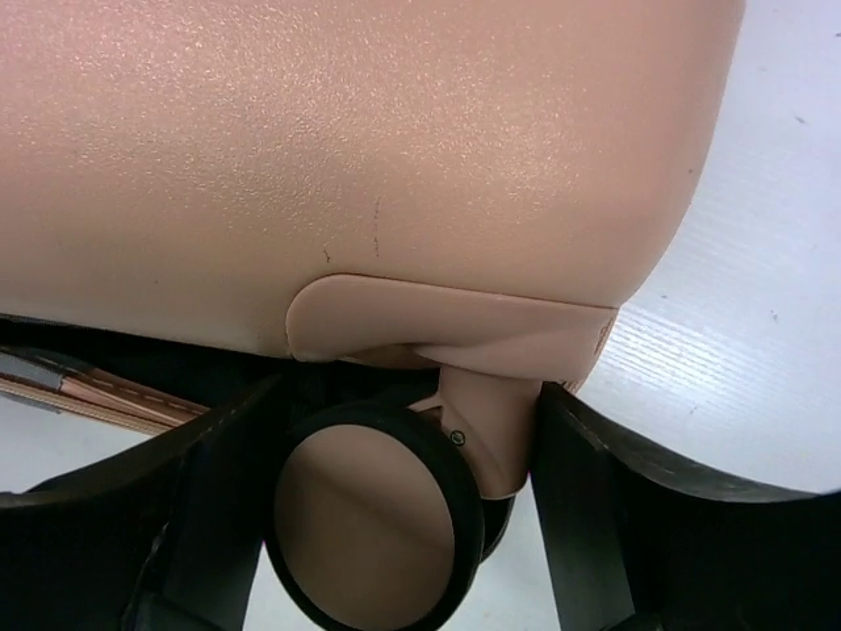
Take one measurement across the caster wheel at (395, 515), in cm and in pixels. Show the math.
Physical span ≈ 5.3 cm
Endpoints: (268, 515), (484, 515)
Span in pixels = 484 - 268 = 216 px
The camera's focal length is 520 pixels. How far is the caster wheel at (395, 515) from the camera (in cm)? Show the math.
Depth = focal length · physical span / span in pixels = 520 · 5.3 / 216 = 12.8 cm
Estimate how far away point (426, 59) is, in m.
0.093
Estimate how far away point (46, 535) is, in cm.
5.6
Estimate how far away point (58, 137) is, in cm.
9.6
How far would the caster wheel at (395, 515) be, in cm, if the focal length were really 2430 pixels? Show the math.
Depth = focal length · physical span / span in pixels = 2430 · 5.3 / 216 = 59.6 cm
